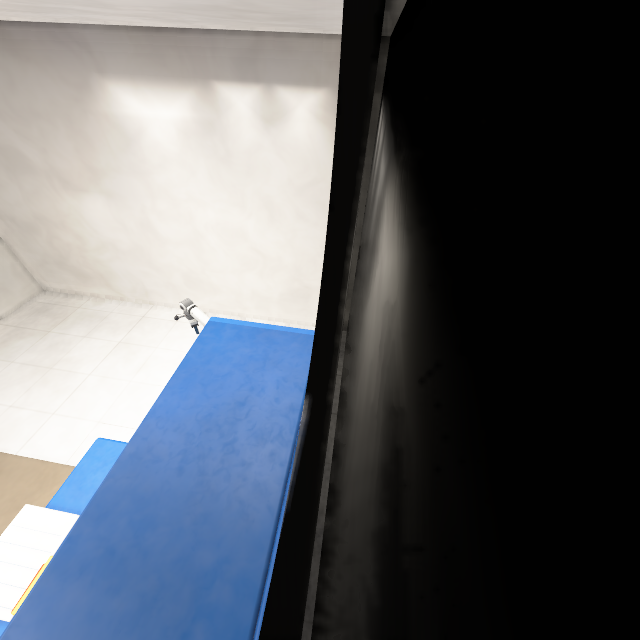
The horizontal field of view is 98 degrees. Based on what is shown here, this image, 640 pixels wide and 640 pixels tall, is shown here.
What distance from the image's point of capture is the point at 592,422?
0.062 m

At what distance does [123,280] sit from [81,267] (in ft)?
1.874

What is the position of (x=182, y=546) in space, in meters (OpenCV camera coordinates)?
(-0.275, 0.454, 0.550)

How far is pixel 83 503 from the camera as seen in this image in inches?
64.37

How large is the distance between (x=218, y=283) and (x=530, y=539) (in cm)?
380.4

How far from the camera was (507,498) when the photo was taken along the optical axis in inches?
3.39

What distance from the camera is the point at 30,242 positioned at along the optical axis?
3597mm

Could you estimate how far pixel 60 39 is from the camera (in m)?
2.132

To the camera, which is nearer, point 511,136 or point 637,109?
point 637,109

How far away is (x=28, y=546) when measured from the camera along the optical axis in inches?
57.90

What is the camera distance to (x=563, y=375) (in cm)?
7.1

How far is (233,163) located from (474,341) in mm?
2969

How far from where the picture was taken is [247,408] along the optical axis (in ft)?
2.527

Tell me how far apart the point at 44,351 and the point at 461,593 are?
15.572 ft

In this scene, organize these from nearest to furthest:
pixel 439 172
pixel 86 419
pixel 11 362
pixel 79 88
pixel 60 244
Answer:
pixel 439 172 → pixel 79 88 → pixel 86 419 → pixel 11 362 → pixel 60 244

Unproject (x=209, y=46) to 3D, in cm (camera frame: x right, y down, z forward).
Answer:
(-81.5, -201.8, 202.6)

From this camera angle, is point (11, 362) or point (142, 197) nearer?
point (142, 197)

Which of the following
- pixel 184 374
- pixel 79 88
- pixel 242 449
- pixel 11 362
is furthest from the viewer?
pixel 11 362

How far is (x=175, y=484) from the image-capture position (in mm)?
628

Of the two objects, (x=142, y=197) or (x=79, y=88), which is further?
(x=142, y=197)

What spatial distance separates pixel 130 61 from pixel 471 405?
10.807 feet

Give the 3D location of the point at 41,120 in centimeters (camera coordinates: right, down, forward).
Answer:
(-259.1, -185.6, 255.5)

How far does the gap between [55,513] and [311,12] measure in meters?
2.796
